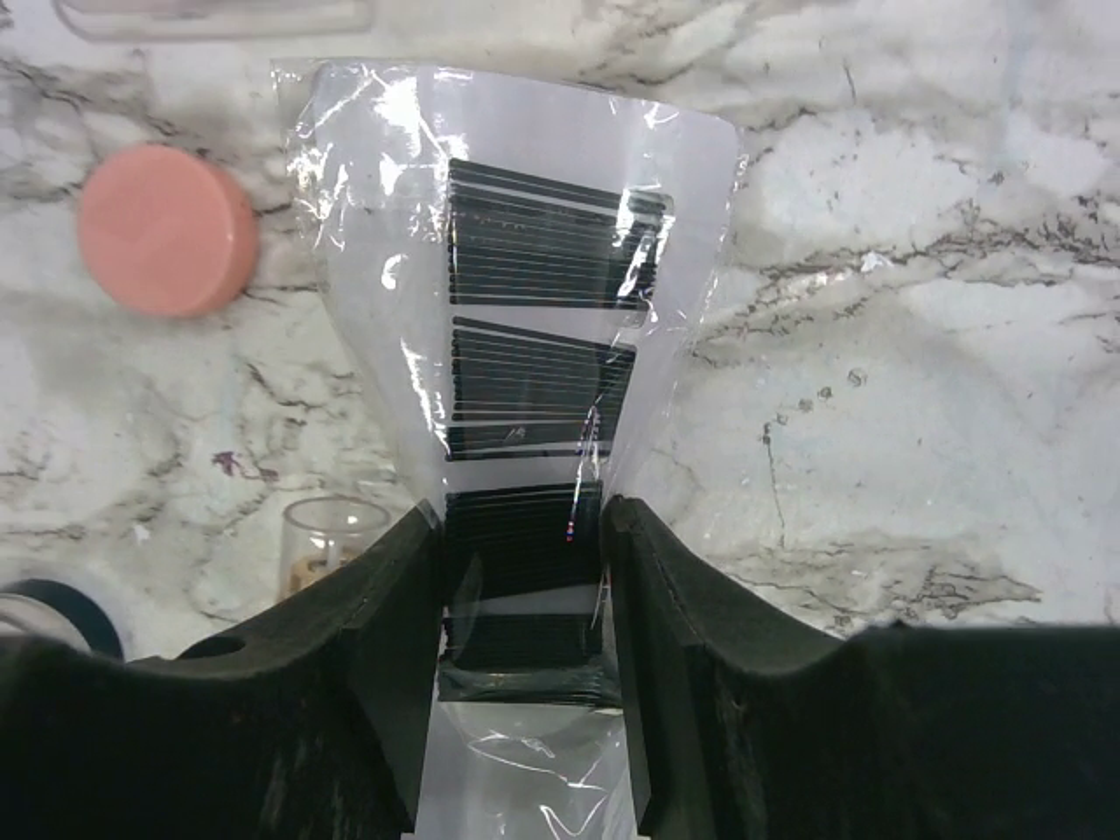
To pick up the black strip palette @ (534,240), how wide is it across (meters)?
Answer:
Just about 0.022 m.
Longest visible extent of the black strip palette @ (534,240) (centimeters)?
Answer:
Looks like 4.0 cm.
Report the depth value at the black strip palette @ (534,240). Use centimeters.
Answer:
It's about 12.4 cm away.
